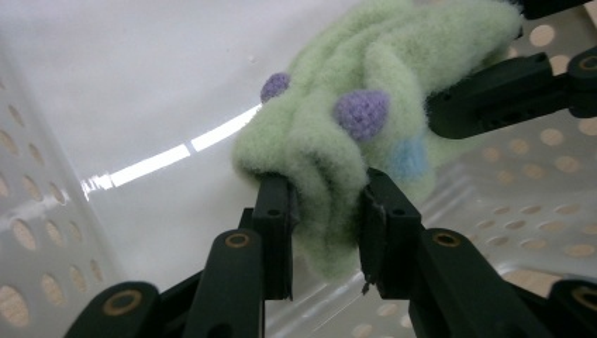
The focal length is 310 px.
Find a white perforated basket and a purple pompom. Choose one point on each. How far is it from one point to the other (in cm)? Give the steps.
White perforated basket: pixel (133, 76), depth ~ 14.0 cm
Purple pompom: pixel (361, 106), depth ~ 8.3 cm
Difference across the image ~ 9.7 cm
Depth difference = 14.0 - 8.3 = 5.7 cm
Total distance = sqrt(difference across the image**2 + depth difference**2) = sqrt(9.7**2 + 5.7**2) = 11.3 cm
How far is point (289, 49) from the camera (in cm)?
16.8
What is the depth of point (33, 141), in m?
0.111
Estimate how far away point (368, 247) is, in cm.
8.1
